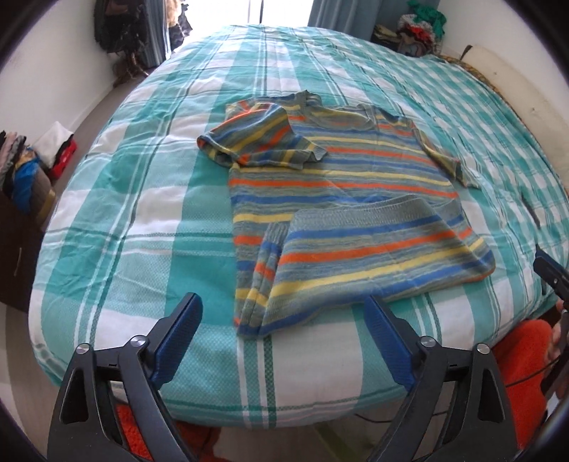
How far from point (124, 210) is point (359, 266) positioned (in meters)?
0.29

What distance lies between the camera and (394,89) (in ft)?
1.71

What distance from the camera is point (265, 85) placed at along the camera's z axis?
15.78 inches

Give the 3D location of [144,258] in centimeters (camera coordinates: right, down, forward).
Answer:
(-14.7, 2.5, 20.2)

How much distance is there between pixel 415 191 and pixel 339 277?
210 millimetres

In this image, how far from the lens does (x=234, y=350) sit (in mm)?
156

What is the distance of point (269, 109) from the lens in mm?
282

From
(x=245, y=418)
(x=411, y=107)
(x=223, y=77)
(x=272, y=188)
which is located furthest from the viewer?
(x=411, y=107)

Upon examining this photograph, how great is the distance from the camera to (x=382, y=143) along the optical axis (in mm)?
333

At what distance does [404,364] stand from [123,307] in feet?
0.75

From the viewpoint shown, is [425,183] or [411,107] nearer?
[425,183]

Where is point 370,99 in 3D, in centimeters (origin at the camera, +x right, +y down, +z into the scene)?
(21.5, -32.8, 42.5)

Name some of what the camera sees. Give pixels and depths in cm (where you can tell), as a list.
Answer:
- dark dresser [13,248]
- small striped knit sweater [341,199]: 26.1 cm
- bed [142,220]: 22.9 cm

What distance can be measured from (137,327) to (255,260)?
13.3cm

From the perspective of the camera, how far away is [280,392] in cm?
14.4

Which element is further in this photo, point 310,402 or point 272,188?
point 272,188

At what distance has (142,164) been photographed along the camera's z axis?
0.27 meters

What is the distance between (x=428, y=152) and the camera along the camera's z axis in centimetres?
33.7
